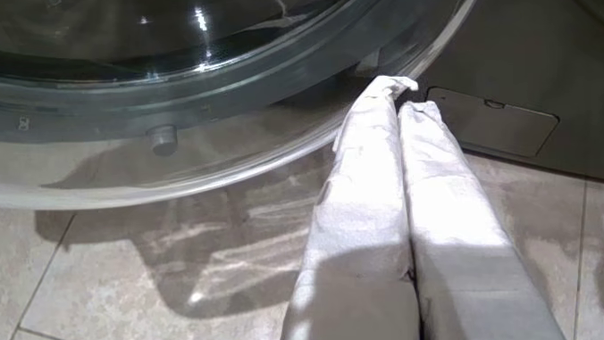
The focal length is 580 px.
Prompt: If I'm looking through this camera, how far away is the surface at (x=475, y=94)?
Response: I'd say 65.8 cm.

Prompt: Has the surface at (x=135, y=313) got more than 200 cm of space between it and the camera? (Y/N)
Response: N

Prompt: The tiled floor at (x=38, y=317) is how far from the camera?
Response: The tiled floor at (x=38, y=317) sits about 73.5 cm away.

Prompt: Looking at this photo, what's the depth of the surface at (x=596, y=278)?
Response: The surface at (x=596, y=278) sits about 70.7 cm away.

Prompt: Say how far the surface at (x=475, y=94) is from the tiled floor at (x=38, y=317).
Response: 59.4 cm

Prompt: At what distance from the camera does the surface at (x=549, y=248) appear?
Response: It's 72.8 cm away.

